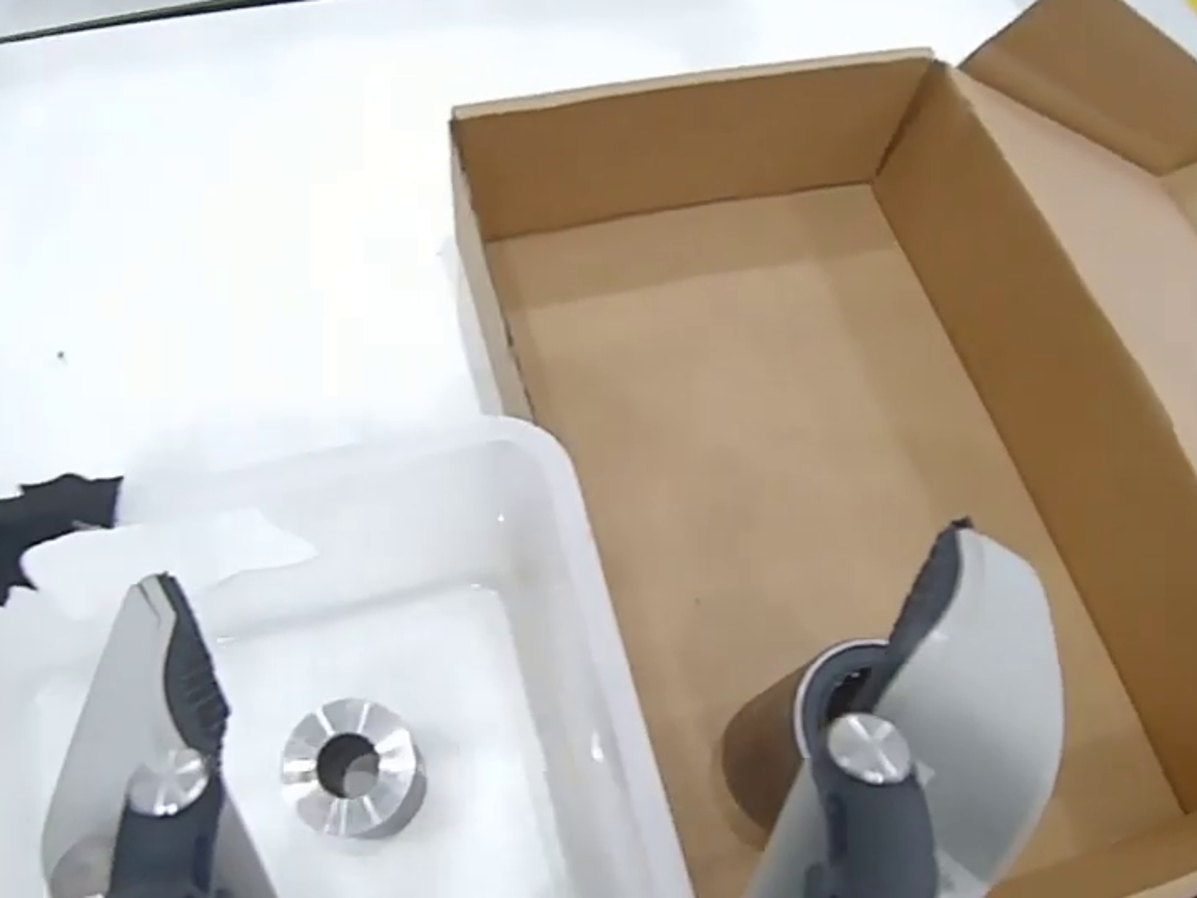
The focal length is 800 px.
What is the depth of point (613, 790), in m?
0.197
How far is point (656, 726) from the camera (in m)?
0.280
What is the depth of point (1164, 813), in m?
0.277
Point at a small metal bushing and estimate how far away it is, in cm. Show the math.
Pixel: (351, 765)
Endpoints: (281, 768), (423, 768)
Size in the image = 423 - 281 = 142 px
True size: about 4.0 cm
Depth = focal length * true size / size in the image = 800 * 4.0 / 142 = 22.5 cm
